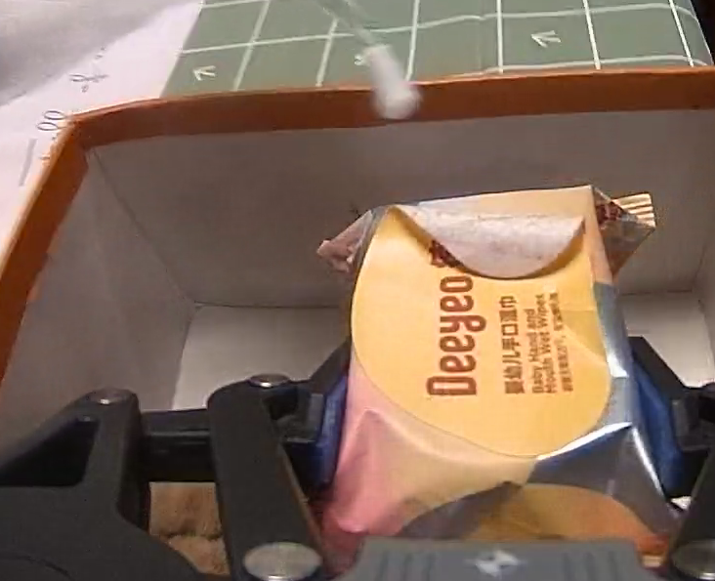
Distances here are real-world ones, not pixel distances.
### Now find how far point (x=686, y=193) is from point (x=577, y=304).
12.2 centimeters

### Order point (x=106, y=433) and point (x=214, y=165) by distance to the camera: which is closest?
point (x=106, y=433)

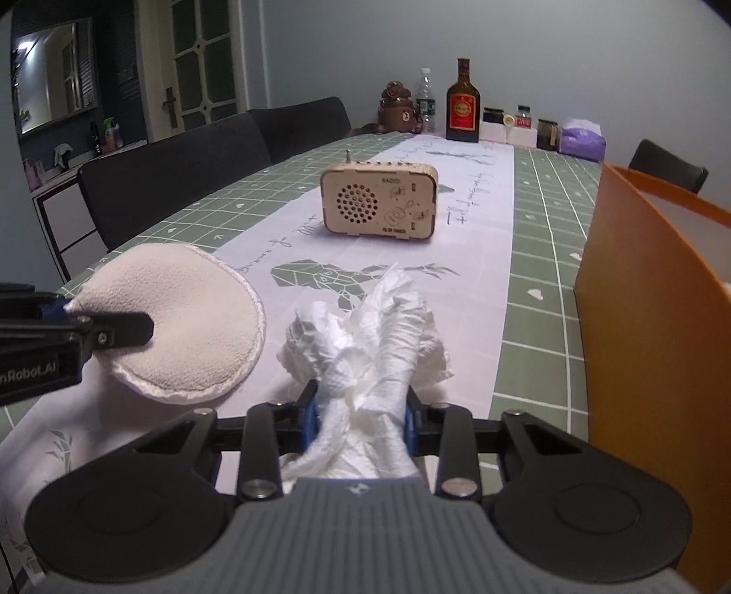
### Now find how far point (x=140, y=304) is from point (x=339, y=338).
11.9 centimeters

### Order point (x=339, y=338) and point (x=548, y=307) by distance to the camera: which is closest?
point (x=339, y=338)

